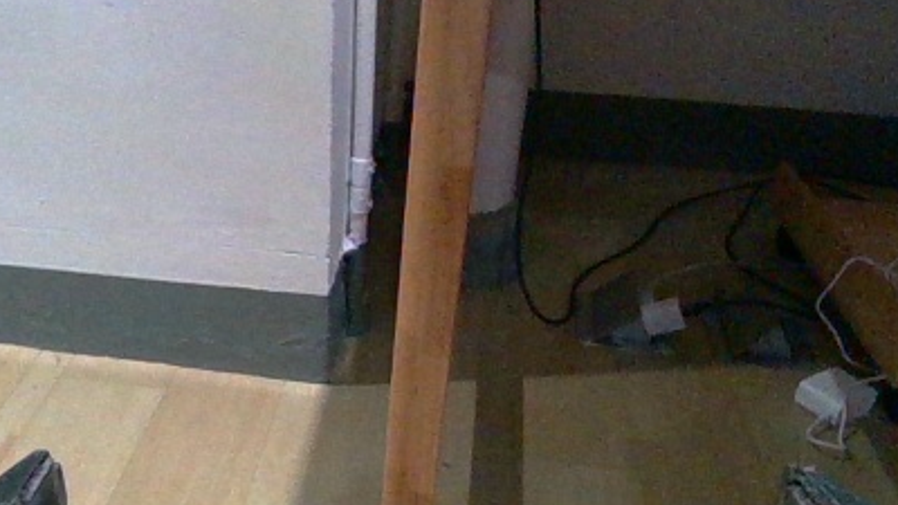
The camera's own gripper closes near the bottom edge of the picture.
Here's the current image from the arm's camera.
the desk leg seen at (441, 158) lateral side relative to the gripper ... Right
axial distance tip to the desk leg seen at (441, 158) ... 40.1 centimetres
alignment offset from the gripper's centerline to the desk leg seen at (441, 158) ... Right by 5.1 centimetres and down by 11.2 centimetres
